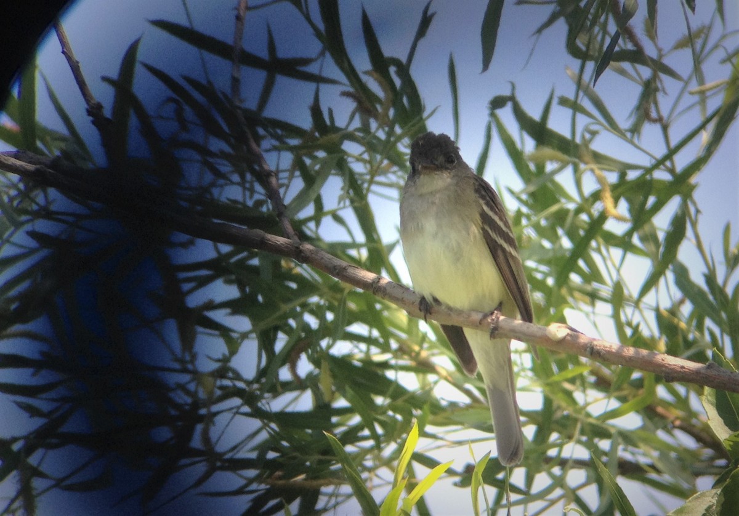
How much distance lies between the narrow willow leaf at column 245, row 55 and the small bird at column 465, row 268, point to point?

About 134 mm.

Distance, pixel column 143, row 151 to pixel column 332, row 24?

About 80 mm.

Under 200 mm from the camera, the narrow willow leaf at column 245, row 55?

No.

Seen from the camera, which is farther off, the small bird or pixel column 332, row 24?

The small bird.

